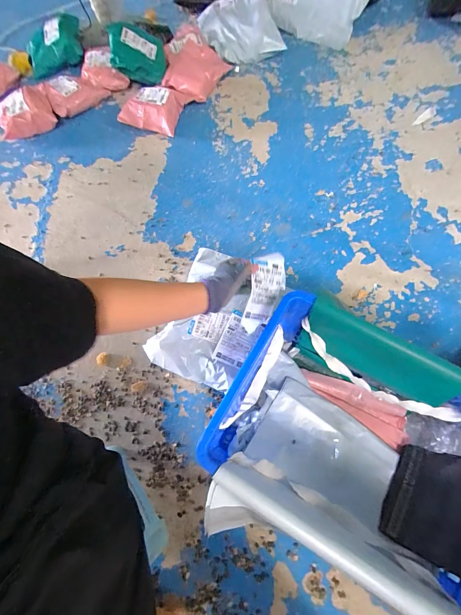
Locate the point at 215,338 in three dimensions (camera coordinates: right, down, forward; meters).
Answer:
(-0.039, 0.079, 0.719)

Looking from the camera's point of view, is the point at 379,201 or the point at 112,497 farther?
the point at 379,201

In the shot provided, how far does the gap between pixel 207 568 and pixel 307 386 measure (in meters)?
0.45

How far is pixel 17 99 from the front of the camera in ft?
3.71

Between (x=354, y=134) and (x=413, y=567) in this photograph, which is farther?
(x=354, y=134)

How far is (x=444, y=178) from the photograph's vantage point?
98.4 cm

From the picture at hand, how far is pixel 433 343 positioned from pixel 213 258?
0.64 m

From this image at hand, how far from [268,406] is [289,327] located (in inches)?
7.56

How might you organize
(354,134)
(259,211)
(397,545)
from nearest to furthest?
(397,545), (259,211), (354,134)

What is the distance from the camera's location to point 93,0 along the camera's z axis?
1.28 meters

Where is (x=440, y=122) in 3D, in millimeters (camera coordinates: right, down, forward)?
(773, -674, 1092)

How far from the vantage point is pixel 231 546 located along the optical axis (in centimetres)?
60.0

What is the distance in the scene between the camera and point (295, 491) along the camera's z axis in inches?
20.85

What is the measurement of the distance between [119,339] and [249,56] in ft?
4.10

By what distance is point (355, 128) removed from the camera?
43.49 inches

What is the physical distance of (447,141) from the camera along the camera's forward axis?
105.1 cm

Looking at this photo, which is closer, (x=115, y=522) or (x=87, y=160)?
(x=115, y=522)

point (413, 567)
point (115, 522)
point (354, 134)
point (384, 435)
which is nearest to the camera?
point (115, 522)

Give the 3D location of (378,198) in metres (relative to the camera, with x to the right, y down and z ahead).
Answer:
(0.494, -0.359, 0.979)

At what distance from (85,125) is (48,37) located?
0.50 meters

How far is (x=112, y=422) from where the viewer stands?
0.71m

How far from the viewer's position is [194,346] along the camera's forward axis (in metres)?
0.71

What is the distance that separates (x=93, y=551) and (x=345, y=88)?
60.70 inches
